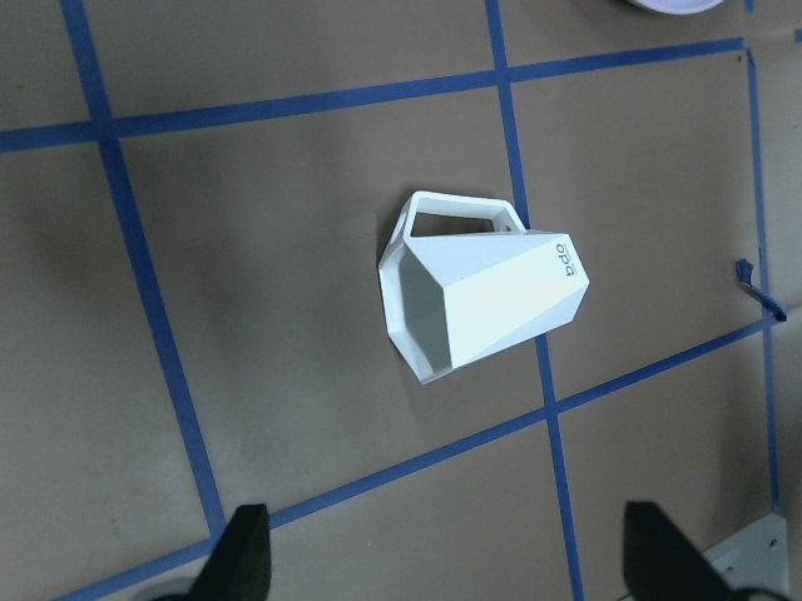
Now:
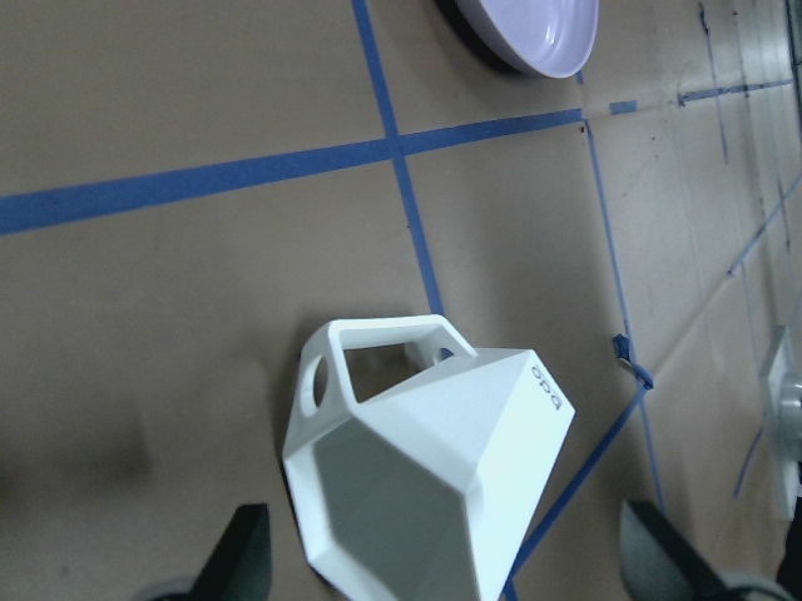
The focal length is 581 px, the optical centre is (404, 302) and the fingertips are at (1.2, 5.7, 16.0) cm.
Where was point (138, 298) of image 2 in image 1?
[306, 162]
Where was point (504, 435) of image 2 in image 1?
[499, 273]
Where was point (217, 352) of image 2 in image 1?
[348, 199]
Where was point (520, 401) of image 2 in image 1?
[530, 260]
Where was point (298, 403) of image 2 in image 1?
[391, 237]
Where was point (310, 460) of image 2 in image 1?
[396, 273]
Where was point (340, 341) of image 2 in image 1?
[417, 204]
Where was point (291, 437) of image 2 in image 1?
[384, 256]
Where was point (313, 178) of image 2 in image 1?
[428, 98]
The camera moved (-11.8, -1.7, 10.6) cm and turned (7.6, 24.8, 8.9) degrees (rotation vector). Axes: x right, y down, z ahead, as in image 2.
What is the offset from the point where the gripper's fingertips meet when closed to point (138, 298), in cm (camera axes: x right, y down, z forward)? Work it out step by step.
Same point in image 1: (306, 162)
Lens distortion: small
Corrected for the turn = (306, 162) rotated by (-7.6, -24.8, -8.9) degrees = (-6, 264)
Shift in x = -6 - 138 = -144 px
Pixels from centre = -6 - 404 = -410 px
Depth = (focal length · move right - pixels from centre · move ahead) / shift = (581 · (-11.8) - (-410) · 10.6) / (-144) = (-6855.8 - (-4346)) / (-144) = -2509.8 / (-144) = 17.4 cm
Right of the camera = (x - centre x) · depth / focal length = (138 - 404) · 17.4 / 581 = -8.0 cm
Down from the camera = (y - centre y) · depth / focal length = (298 - 302) · 17.4 / 581 = -0.1 cm
Offset = (right, down, depth) - fingertips = (-8.0, -0.1, 17.4) - (1.2, 5.7, 16.0) = (-9.2, -5.8, 1.4) cm
Between the fingers? no
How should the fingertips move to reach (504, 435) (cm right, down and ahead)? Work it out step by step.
Same point in image 1: (499, 273)
Lens distortion: small
Corrected for the turn = (499, 273) rotated by (-7.6, -24.8, -8.9) degrees = (244, 357)
Shift in x = 244 - 504 = -260 px
Pixels from centre = 244 - 404 = -160 px
Depth = (focal length · move right - pixels from centre · move ahead) / shift = (581 · (-11.8) - (-160) · 10.6) / (-260) = (-6855.8 - (-1696)) / (-260) = -5159.8 / (-260) = 19.8 cm
Right of the camera = (x - centre x) · depth / focal length = (504 - 404) · 19.8 / 581 = 3.4 cm
Down from the camera = (y - centre y) · depth / focal length = (435 - 302) · 19.8 / 581 = 4.5 cm
Offset = (right, down, depth) - fingertips = (3.4, 4.5, 19.8) - (1.2, 5.7, 16.0) = (2.2, -1.2, 3.8) cm
Between the fingers? no
